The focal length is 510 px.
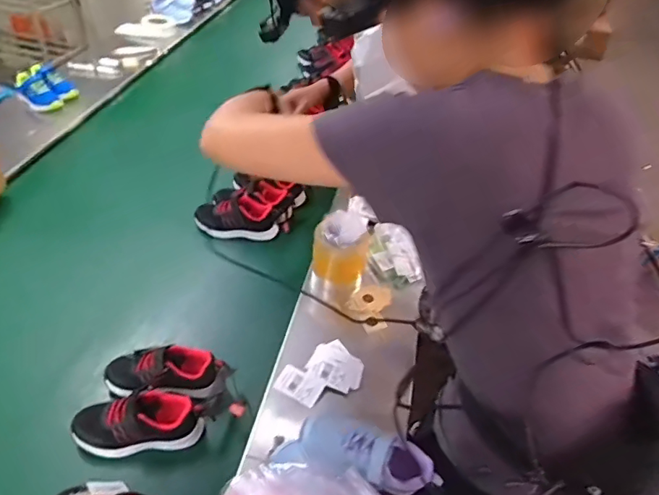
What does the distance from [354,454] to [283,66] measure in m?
1.550

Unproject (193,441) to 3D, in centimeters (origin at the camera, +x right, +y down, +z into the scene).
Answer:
(-21.0, 30.1, 78.3)

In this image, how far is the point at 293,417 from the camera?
0.807 metres

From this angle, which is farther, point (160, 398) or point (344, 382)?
point (344, 382)

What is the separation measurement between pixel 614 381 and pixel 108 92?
1.583 meters

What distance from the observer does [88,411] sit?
764 mm

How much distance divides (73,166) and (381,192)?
0.953 metres

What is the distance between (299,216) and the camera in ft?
3.961

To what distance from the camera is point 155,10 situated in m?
1.865

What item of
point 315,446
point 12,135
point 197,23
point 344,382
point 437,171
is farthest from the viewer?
point 197,23

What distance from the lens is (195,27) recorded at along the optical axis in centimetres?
197.6

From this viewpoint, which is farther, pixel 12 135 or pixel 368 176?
pixel 12 135

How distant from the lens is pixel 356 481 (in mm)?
567

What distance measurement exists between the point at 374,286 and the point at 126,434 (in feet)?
1.710

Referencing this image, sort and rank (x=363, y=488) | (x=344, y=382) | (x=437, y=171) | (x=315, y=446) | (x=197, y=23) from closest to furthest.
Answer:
(x=437, y=171) < (x=363, y=488) < (x=315, y=446) < (x=344, y=382) < (x=197, y=23)

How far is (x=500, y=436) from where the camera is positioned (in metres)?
0.616

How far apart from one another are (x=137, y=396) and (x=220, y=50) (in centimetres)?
160.3

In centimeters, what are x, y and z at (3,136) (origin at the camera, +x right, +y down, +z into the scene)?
(-80.9, -27.5, 127.7)

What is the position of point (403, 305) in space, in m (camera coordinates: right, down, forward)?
(0.144, 0.113, 0.976)

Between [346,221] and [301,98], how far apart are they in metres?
0.445

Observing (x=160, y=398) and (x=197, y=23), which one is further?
(x=197, y=23)

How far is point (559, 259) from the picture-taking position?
1.777ft

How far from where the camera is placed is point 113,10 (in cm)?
215.3
